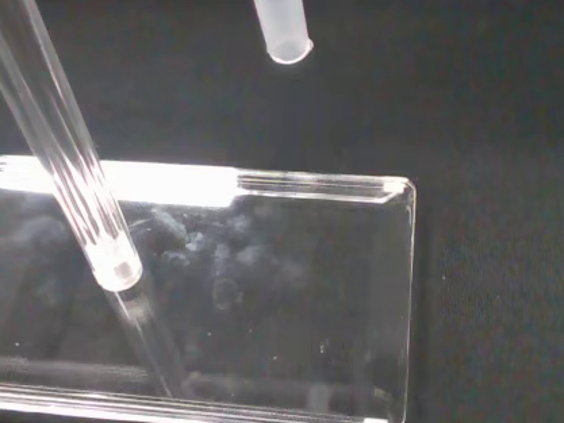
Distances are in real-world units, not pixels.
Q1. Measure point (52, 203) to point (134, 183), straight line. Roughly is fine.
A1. around 3 cm

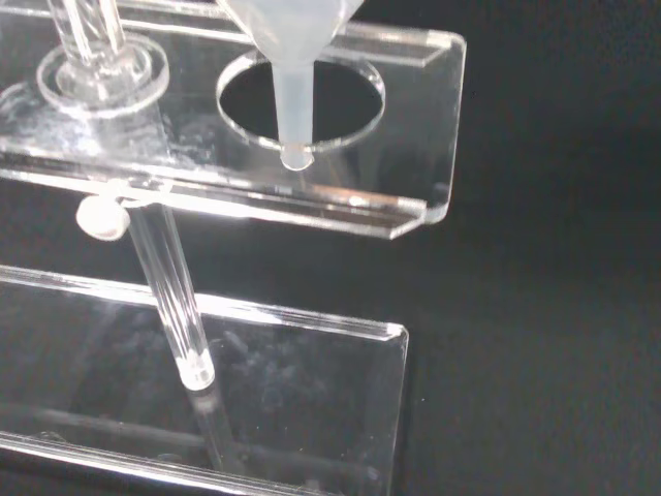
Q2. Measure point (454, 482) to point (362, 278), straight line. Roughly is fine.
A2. around 12 cm

